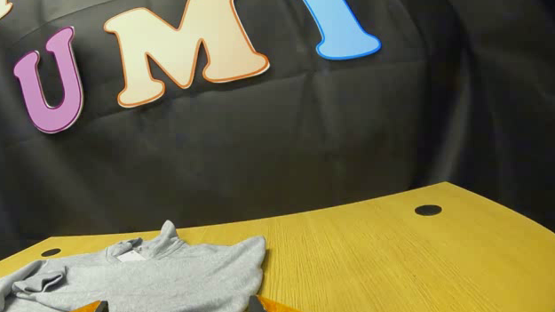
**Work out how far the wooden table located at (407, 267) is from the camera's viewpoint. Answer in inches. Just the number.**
13.1

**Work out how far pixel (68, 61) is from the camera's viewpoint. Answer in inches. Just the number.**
23.1

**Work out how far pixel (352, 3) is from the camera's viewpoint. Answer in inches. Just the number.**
25.3

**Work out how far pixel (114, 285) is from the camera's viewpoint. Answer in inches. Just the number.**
13.0

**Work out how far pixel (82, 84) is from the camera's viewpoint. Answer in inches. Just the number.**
23.7

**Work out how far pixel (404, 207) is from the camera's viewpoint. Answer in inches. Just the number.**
22.2

